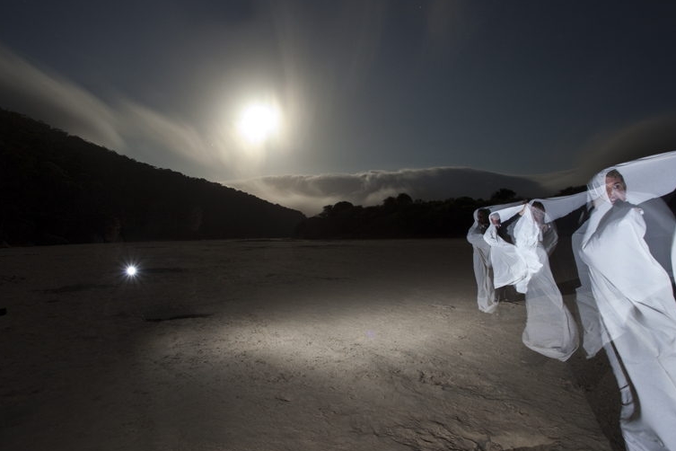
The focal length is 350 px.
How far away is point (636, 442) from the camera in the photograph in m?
2.45

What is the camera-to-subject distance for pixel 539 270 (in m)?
5.37

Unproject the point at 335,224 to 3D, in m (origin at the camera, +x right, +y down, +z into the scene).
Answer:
(-0.43, -0.10, 36.75)

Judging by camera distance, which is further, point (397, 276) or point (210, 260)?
point (210, 260)

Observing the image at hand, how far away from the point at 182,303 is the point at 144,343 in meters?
2.32

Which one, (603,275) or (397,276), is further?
(397,276)

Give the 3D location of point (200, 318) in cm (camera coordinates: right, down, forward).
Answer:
(-236, 159, 585)

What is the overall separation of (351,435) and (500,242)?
4806 millimetres

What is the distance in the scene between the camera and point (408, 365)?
4.01 m

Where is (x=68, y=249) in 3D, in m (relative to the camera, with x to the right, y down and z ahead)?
(-13.11, 1.18, 16.24)

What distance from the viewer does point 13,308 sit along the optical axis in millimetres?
6074

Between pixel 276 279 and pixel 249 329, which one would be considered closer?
pixel 249 329

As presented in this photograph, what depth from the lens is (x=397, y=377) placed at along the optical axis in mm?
3667

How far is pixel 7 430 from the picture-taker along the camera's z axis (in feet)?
8.21

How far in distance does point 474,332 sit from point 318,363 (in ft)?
8.23

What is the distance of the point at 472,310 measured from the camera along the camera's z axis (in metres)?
6.51

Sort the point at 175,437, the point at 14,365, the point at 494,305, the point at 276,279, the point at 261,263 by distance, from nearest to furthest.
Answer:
1. the point at 175,437
2. the point at 14,365
3. the point at 494,305
4. the point at 276,279
5. the point at 261,263

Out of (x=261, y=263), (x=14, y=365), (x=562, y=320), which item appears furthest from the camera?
(x=261, y=263)

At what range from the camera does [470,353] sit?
14.4ft

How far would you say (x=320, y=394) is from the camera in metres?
3.24

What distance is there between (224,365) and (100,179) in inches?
1606

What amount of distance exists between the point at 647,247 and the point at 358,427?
244 cm

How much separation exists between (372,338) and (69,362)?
3727 millimetres
